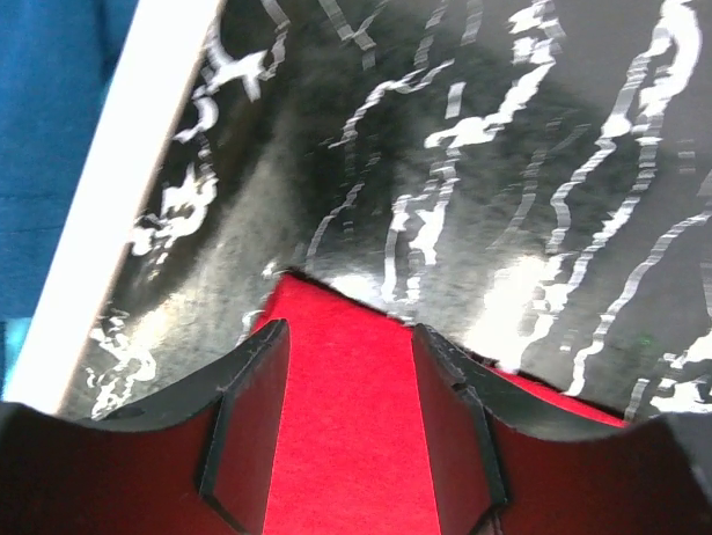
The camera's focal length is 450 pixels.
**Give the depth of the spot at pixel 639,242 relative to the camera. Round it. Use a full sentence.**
Judging by eye, the spot at pixel 639,242 is 19 centimetres from the camera.

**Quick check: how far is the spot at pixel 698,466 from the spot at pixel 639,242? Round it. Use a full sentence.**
Measured in 3D, the distance from the spot at pixel 698,466 to the spot at pixel 639,242 is 18 centimetres.

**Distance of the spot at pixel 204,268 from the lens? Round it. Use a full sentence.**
From the viewpoint of this photo, the spot at pixel 204,268 is 17 centimetres away.

